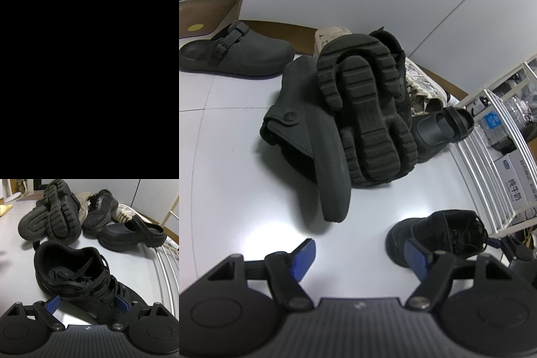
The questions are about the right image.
<question>The spot at pixel [265, 66] vs the dark clog near [317, 149]: is the first one farther from the camera?</question>
<answer>yes</answer>
<question>Depth difference? the spot at pixel [481, 127] vs. the spot at pixel [297, 63]. Reply in plain English.</question>
<answer>My estimate is 50.1cm.</answer>
<question>From the camera, how far is the spot at pixel [208, 143]? Reply in plain English.</question>
<answer>About 26.4cm from the camera.</answer>
<question>Give the depth of the spot at pixel [245, 210] relative to the camera. Reply in plain English.</question>
<answer>Somewhere near 25.7cm.</answer>
<question>110cm: is the spot at pixel [510, 208] farther than that from the camera?</question>
<answer>no</answer>
<question>Tell me if the spot at pixel [416, 54] is beyond 25cm from the camera.</question>
<answer>yes</answer>
<question>What distance is there between the spot at pixel [265, 66] and the spot at pixel [481, 127]? Reply in plain English.</question>
<answer>Close to 87.1cm.</answer>
